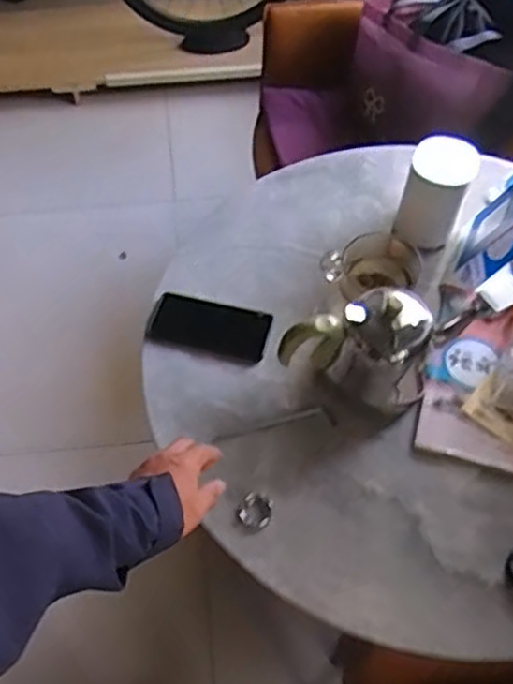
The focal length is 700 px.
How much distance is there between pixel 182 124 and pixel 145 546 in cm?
176.1

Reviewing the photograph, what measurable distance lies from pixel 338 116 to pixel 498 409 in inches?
32.17

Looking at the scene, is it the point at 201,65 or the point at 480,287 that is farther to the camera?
the point at 201,65

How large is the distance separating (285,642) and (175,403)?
72.9 centimetres

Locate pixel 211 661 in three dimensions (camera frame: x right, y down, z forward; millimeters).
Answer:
(-94, 659, 1402)

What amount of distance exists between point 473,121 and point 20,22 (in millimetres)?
1453

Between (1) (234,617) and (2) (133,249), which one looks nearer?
(1) (234,617)

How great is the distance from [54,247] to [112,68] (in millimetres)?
610

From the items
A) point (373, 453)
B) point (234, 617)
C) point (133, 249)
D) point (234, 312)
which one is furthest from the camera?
point (133, 249)

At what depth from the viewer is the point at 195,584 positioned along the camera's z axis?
1.490m

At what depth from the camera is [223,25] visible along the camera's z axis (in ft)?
7.059

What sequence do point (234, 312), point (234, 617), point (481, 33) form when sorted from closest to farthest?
1. point (234, 312)
2. point (481, 33)
3. point (234, 617)

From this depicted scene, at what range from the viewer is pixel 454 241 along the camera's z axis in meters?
1.043

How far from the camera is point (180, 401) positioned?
91.8cm

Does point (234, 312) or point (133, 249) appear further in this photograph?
point (133, 249)

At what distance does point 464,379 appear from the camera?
3.069ft

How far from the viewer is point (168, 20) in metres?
2.149

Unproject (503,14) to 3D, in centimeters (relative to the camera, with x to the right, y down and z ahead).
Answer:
(44.4, -59.1, 132.5)

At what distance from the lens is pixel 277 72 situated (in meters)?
1.531

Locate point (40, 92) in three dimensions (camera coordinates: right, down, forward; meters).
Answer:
(-0.688, -0.792, 2.207)

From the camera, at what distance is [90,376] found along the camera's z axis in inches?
81.44

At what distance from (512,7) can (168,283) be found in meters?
0.834

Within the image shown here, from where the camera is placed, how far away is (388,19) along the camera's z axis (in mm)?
1392
